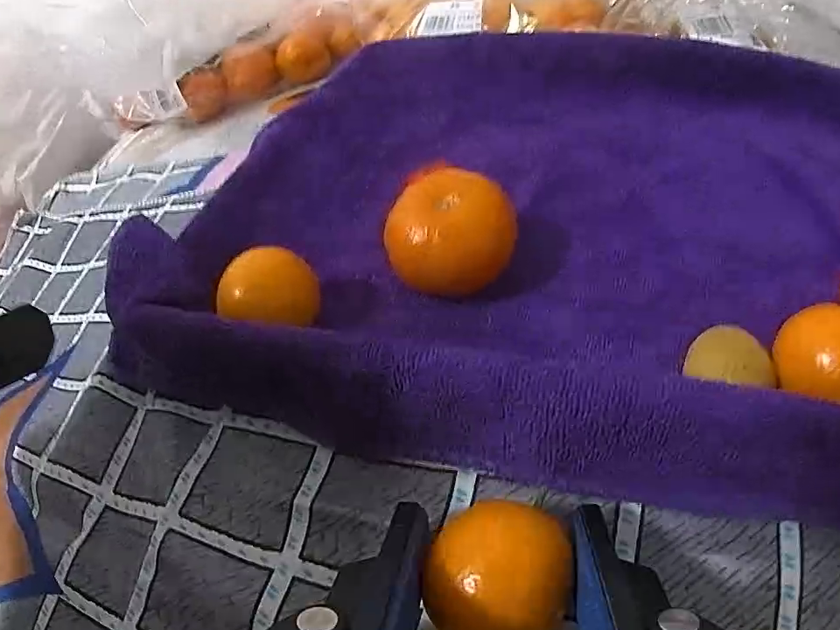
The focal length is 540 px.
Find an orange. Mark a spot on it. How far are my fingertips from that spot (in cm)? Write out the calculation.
Where the fingertips would meet: pixel (503, 532), depth ~ 12.9 cm
Orange: pixel (496, 576), depth ~ 9.8 cm
Forward = object depth - fingertip depth = 9.8 - 12.9 = -3.1 cm
Right of the fingertips ~ -0.2 cm
Down from the fingertips ~ 0.0 cm
Straight-line distance = sqrt(forward**2 + right**2 + down**2) = sqrt((-3.1)**2 + (-0.2)**2 + 0.0**2) = 3.1 cm
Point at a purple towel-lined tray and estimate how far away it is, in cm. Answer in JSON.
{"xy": [662, 436], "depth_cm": 10.9}
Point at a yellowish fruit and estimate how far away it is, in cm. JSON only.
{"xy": [729, 358], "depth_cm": 12.4}
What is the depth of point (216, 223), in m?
0.172
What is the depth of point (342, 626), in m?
0.078
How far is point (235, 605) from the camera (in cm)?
12.3
